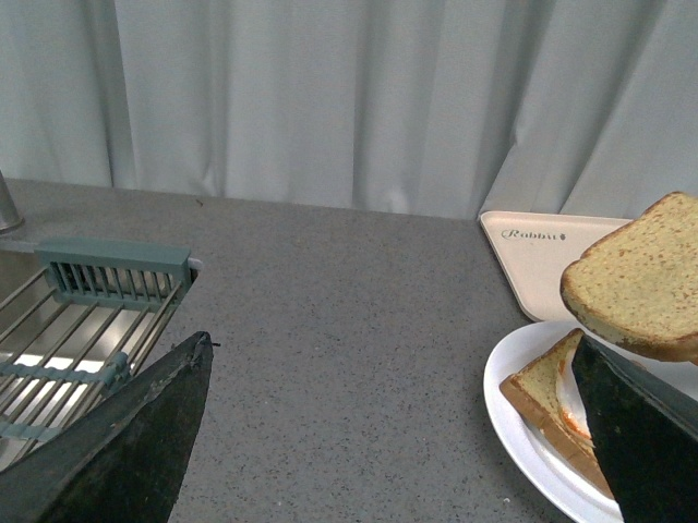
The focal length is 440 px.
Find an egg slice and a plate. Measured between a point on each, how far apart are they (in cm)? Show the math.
Egg slice: at (573, 413), depth ≈ 33.9 cm
Plate: at (558, 482), depth ≈ 31.4 cm
Difference across the image ≈ 4.8 cm
Depth difference = 33.9 − 31.4 = 2.5 cm
Total distance = √(difference across the image² + depth difference²) = √(4.8² + 2.5²) = 5.4 cm
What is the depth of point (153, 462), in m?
0.076
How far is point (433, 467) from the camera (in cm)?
33.6
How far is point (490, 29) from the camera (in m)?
0.545
